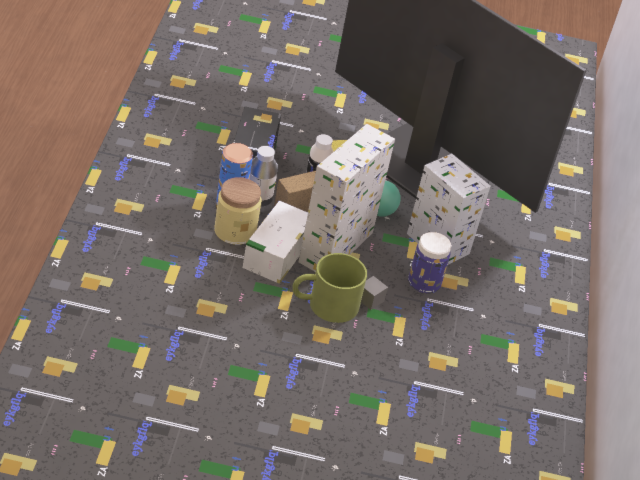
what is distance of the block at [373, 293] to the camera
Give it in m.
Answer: In this image, the depth of the block at [373, 293] is roughly 2.31 meters.
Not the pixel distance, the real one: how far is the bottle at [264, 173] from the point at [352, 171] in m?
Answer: Measured in 3D, the distance from the bottle at [264, 173] to the point at [352, 171] is 0.24 meters.
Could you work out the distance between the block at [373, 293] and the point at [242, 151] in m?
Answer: The distance of the block at [373, 293] from the point at [242, 151] is about 0.34 meters.
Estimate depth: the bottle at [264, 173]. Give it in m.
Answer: In camera coordinates, the bottle at [264, 173] has a depth of 2.43 meters.
